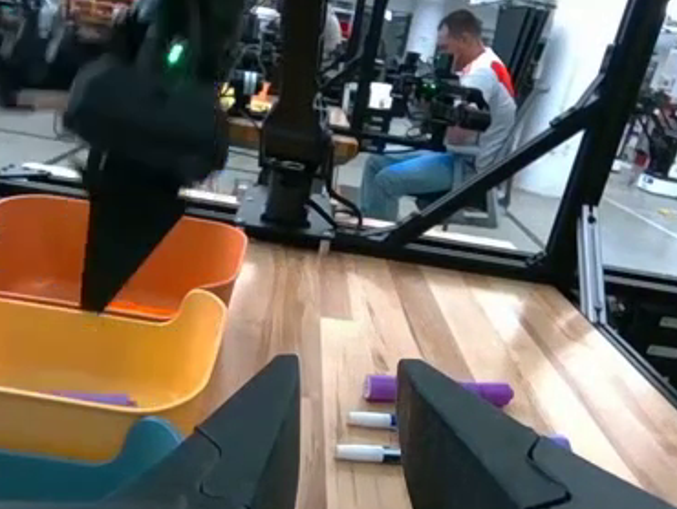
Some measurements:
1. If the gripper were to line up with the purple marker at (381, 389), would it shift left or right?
Measured against the claw, the purple marker at (381, 389) lies right.
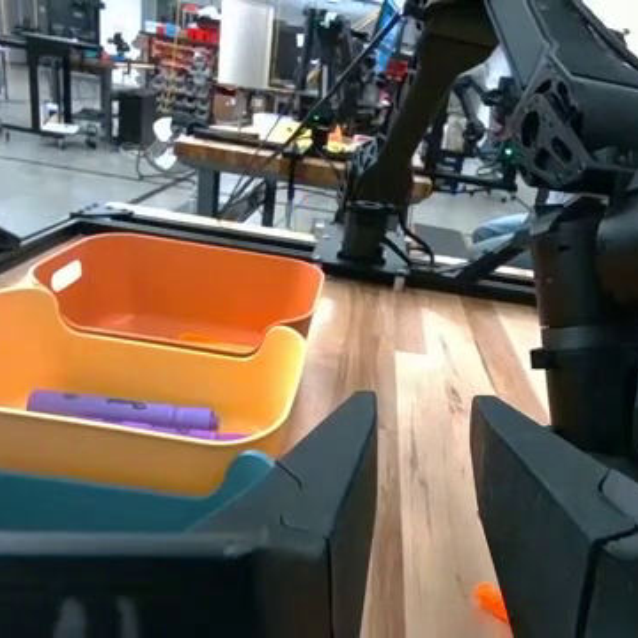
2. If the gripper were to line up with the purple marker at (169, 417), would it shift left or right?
Measured against the claw, the purple marker at (169, 417) lies left.
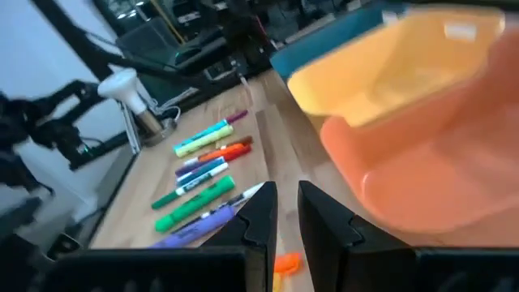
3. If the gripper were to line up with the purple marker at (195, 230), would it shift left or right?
Measured against the claw, the purple marker at (195, 230) lies left.
